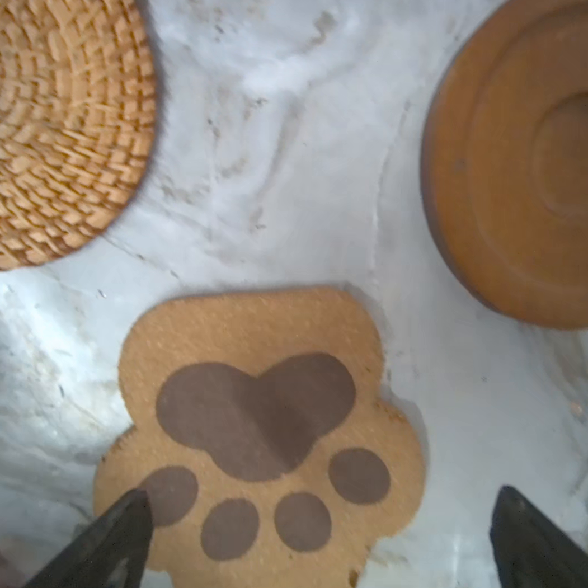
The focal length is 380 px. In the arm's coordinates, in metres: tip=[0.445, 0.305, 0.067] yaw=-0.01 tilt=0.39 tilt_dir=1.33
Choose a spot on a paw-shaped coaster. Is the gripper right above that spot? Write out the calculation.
Paw-shaped coaster: pixel (275, 462)
Where the gripper would land: (313, 436)
Gap right in the image: about -0.014 m
Gap up in the image: about -0.009 m
Image right, in the arm's axes = (cos(yaw), sin(yaw)) = (cos(-0.01), sin(-0.01)) = (1.000, -0.010)
Image up, in the arm's axes = (-sin(yaw), cos(yaw)) = (0.010, 1.000)
Move = gap right * image right + gap up * image up = -0.014 * (1.000, -0.010) + (-0.009) * (0.010, 1.000) = (-0.014, -0.009) m
Goal = tip + move = (0.445, 0.305) + (-0.014, -0.009) = (0.431, 0.296) m
Distance to move = sqrt((-0.014)^2 + (-0.009)^2) = 0.017 m
Lined up (within 0.02 m)? 0.017 < 0.02, so yes
